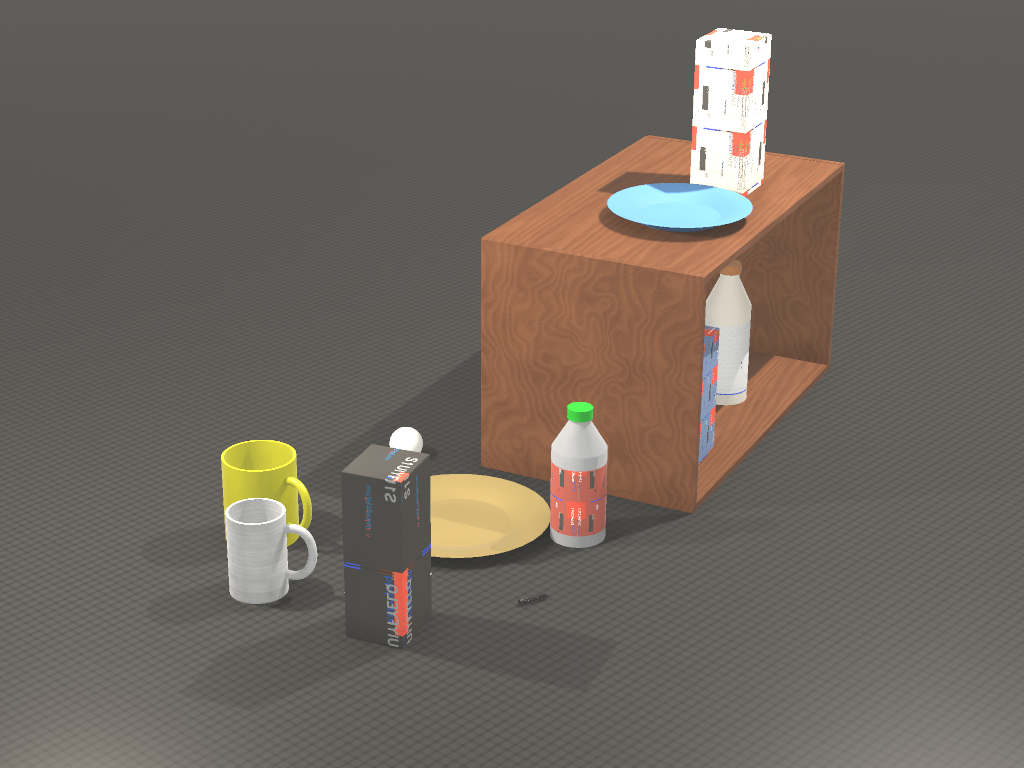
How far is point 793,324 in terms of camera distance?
113.32 inches

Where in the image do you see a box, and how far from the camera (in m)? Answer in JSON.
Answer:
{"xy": [730, 109], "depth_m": 2.577}

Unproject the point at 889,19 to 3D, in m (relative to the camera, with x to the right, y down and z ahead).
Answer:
(0.923, -0.891, 4.939)

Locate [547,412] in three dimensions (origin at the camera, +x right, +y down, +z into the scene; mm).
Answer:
(44, 35, 2508)

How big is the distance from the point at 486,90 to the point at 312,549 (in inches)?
87.22

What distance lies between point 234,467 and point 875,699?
0.774 metres

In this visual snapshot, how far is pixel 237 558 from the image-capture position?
2235mm

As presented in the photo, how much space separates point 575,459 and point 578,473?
0.018m

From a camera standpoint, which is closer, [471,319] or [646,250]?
[646,250]

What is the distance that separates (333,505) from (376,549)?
35.8 centimetres

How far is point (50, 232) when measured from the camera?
3421mm

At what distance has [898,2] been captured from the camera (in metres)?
5.116

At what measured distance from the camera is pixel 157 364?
2.888 metres

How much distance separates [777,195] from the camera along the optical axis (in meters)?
2.633

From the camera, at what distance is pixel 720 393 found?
2.738 m

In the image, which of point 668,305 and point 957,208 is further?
point 957,208

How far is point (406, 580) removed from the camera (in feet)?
7.024

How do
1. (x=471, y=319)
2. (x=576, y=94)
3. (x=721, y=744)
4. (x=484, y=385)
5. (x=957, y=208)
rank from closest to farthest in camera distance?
(x=721, y=744) → (x=484, y=385) → (x=471, y=319) → (x=957, y=208) → (x=576, y=94)
